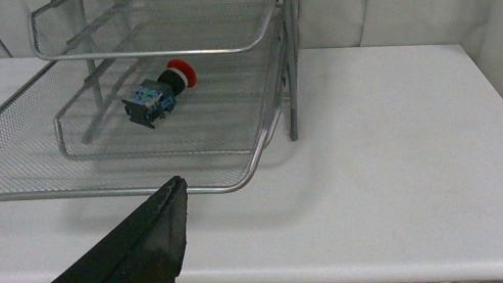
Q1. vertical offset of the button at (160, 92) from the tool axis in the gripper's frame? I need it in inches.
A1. Down by 5.8 inches.

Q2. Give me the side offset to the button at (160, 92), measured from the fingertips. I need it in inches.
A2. Left by 6.2 inches.

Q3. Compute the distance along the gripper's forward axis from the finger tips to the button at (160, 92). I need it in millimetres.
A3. Roughly 285 millimetres.

